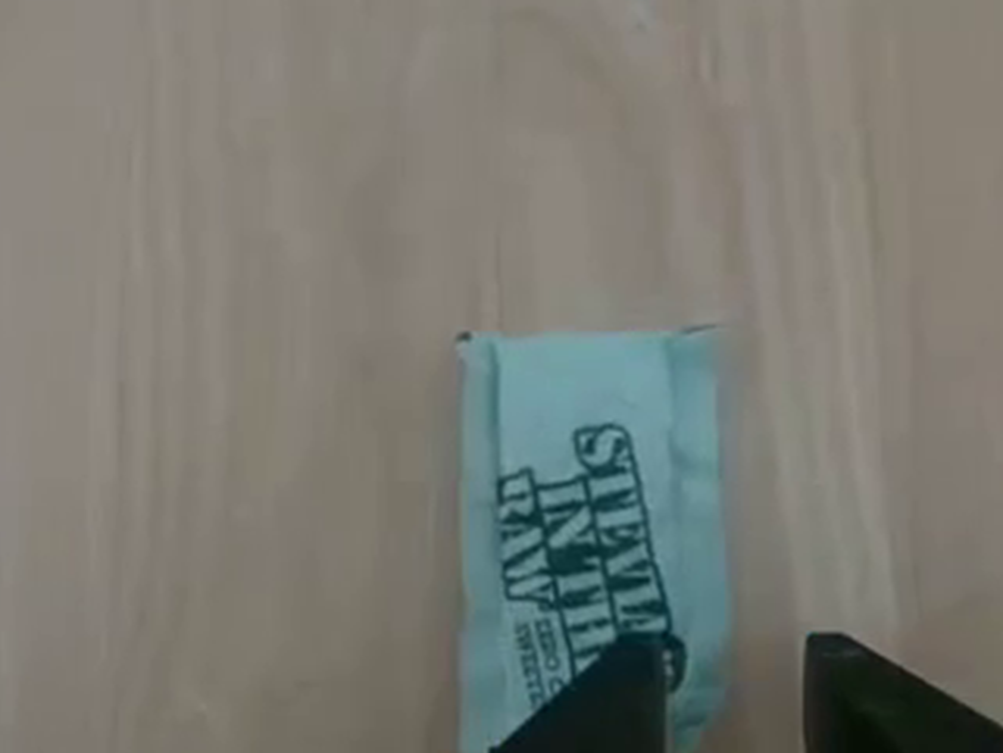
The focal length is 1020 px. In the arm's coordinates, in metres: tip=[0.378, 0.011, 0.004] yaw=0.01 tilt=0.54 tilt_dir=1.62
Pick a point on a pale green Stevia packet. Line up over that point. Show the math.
Pale green Stevia packet: pixel (585, 526)
Spot straight below the gripper: (724, 674)
Error right in the image ≈ -0.017 m
Error up in the image ≈ 0.018 m
Image right, in the arm's axes = (cos(yaw), sin(yaw)) = (cos(0.01), sin(0.01)) = (1.000, 0.010)
Image up, in the arm's axes = (-sin(yaw), cos(yaw)) = (-0.010, 1.000)
Move = error right * image right + error up * image up = -0.017 * (1.000, 0.010) + 0.018 * (-0.010, 1.000) = (-0.017, 0.018) m
Target = tip + move = (0.378, 0.011) + (-0.017, 0.018) = (0.361, 0.029) m
Distance to move = sqrt((-0.017)^2 + 0.018^2) = 0.025 m
Lined up before moving (within 0.02 m)? 0.025 >= 0.02, so no
